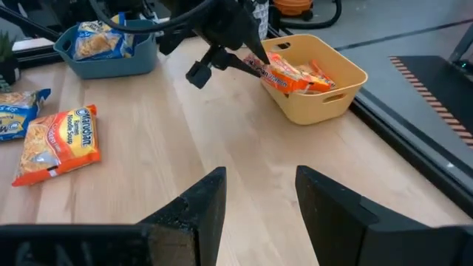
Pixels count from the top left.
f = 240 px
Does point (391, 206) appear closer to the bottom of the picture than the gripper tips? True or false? true
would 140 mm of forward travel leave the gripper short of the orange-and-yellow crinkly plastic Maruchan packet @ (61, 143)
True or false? true
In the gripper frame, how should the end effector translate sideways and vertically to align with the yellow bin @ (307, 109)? right 102 mm, down 43 mm
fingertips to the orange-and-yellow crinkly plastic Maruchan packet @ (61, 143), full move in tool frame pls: left 284 mm, down 87 mm, forward 243 mm
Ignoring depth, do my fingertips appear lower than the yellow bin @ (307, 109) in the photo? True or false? true
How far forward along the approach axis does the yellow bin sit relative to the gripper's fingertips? 281 mm
